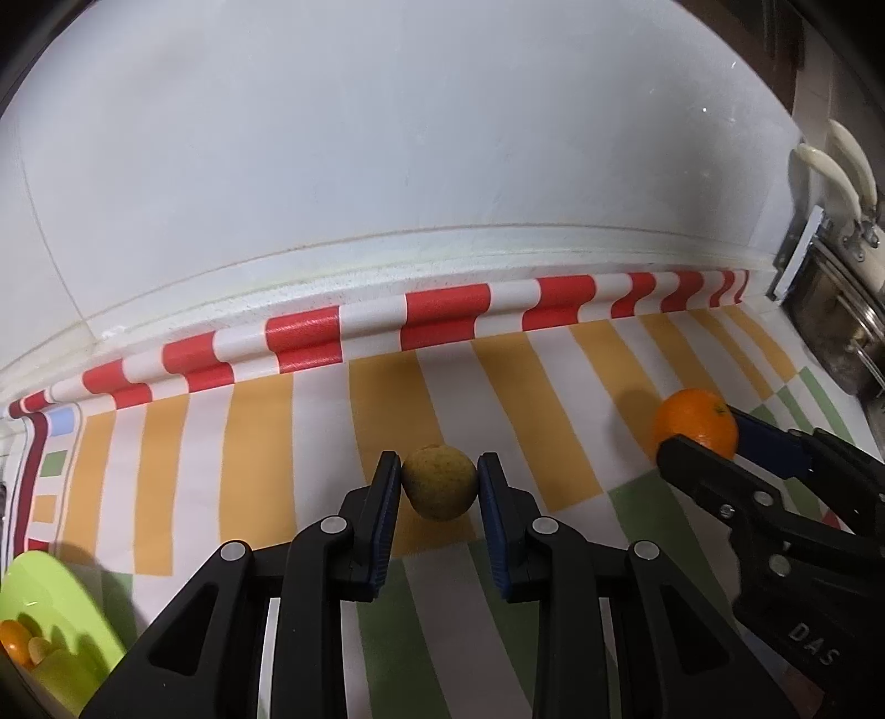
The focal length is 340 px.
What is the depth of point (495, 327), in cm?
20.0
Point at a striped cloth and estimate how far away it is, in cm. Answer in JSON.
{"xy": [441, 657], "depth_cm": 9.3}
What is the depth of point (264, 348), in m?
0.16
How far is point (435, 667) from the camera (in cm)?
9.1
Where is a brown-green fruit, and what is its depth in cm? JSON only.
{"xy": [441, 485], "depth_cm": 11.0}
